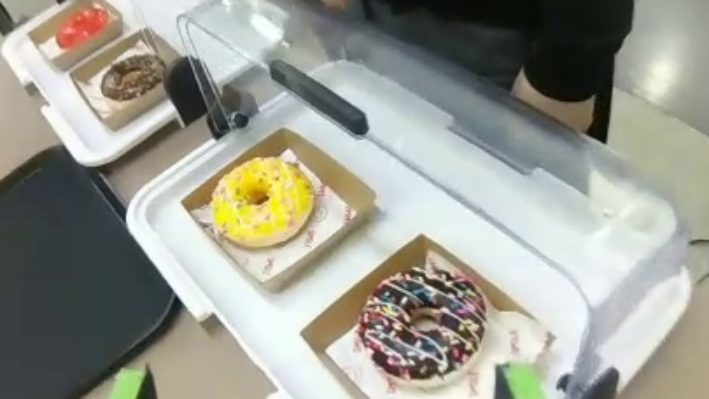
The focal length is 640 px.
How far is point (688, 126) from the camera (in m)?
1.322
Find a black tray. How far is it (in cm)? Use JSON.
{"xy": [41, 294], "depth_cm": 65.1}
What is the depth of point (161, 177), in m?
0.635
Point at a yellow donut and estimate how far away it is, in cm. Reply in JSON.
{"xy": [261, 202], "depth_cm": 58.0}
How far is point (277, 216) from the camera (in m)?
0.542
